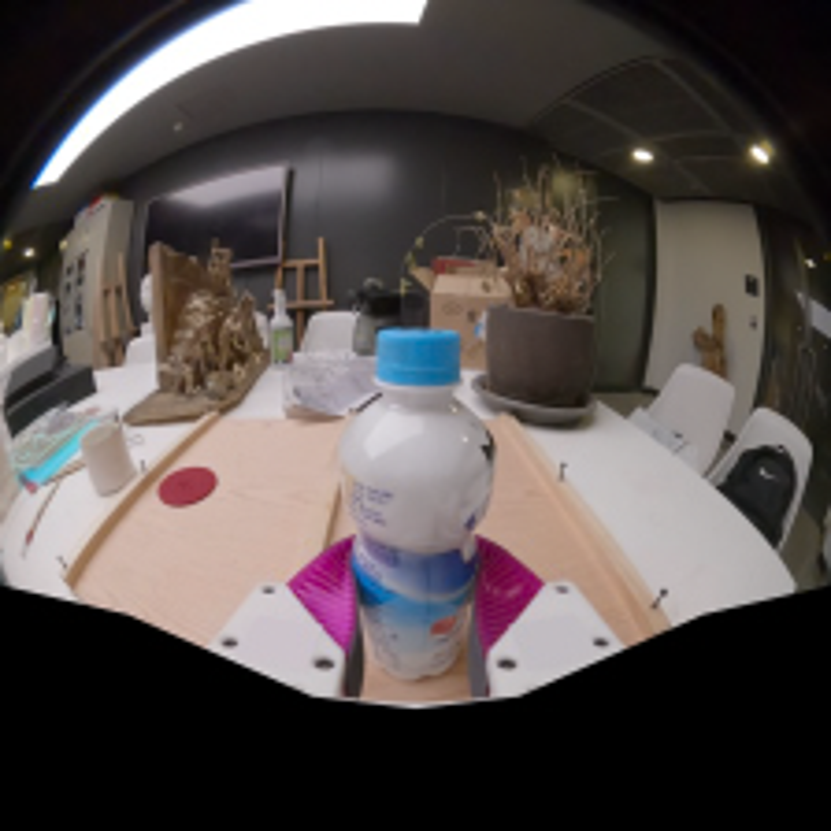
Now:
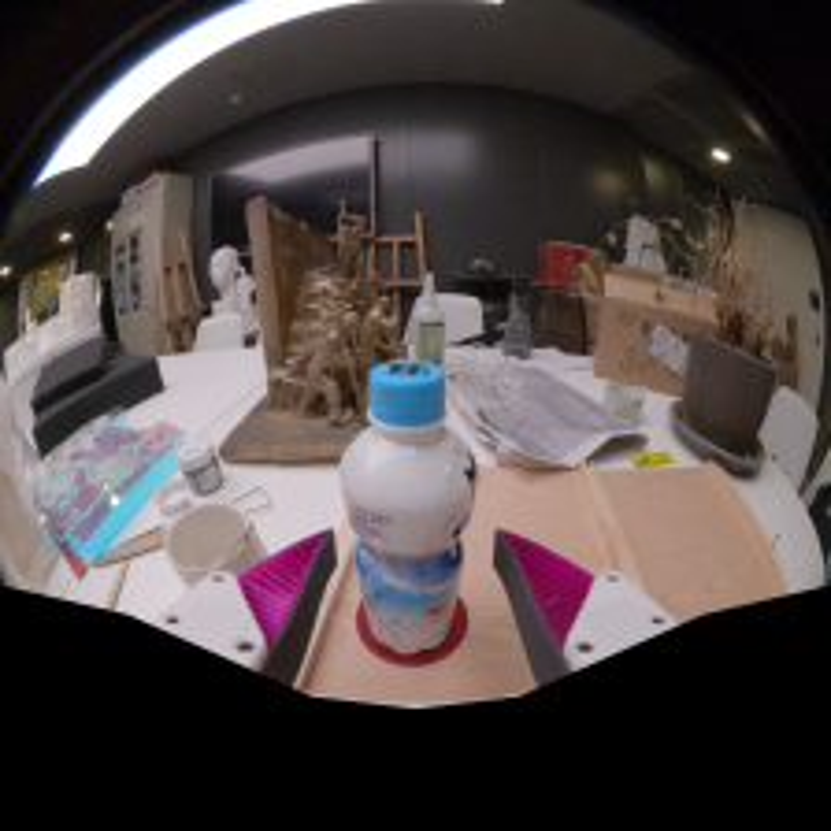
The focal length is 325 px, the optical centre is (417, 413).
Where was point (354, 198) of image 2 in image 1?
[266, 224]
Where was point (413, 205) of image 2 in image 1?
[319, 231]
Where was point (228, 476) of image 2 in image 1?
[125, 433]
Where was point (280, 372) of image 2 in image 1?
[163, 366]
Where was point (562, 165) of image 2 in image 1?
[462, 183]
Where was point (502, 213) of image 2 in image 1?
[400, 233]
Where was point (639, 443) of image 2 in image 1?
hidden
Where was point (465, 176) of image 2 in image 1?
[367, 200]
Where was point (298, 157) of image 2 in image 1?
[222, 186]
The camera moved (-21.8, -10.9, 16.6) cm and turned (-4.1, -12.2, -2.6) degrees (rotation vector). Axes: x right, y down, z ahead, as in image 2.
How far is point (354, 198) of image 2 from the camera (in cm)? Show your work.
Same point in image 1: (266, 224)
Lens distortion: too large to triangulate
Estimated depth: about 192.2 cm
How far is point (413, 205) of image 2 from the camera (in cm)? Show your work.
Same point in image 1: (319, 231)
Lens distortion: too large to triangulate
Estimated depth: about 200.9 cm
